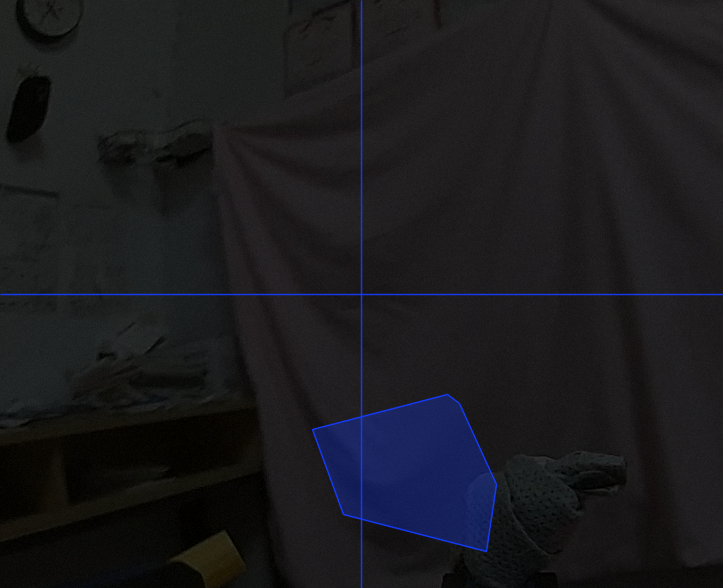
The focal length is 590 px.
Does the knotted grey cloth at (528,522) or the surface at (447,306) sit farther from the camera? The surface at (447,306)
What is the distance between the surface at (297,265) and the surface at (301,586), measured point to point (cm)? Approximately 67.5 centimetres
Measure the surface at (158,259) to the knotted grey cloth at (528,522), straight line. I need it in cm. Approximately 156.1 centimetres
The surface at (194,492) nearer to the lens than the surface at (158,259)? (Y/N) Y
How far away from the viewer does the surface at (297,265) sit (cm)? Approximately 126.9 centimetres
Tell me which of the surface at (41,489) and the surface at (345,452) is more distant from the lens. The surface at (345,452)
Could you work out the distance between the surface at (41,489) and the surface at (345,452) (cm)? Approximately 59.2 centimetres
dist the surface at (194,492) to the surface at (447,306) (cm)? Approximately 60.3 centimetres
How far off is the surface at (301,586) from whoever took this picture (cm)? Approximately 112.6 centimetres
